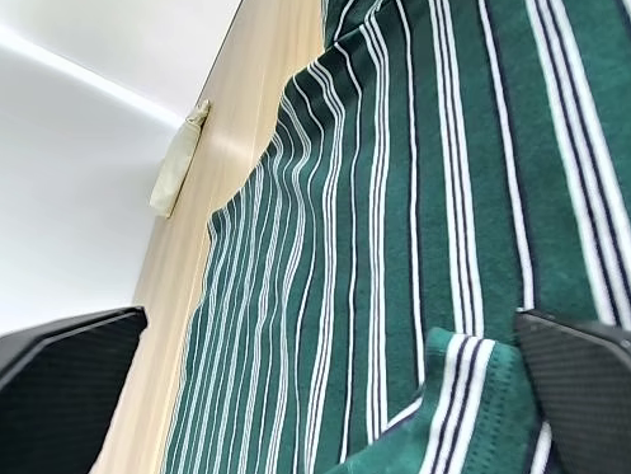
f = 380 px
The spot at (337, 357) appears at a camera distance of 15.7 cm.
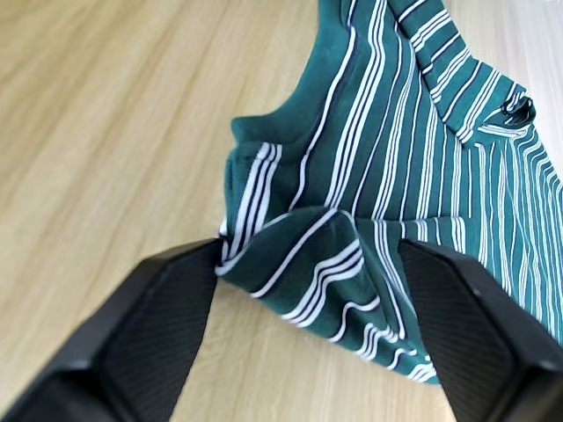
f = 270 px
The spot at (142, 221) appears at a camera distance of 10.1 cm.
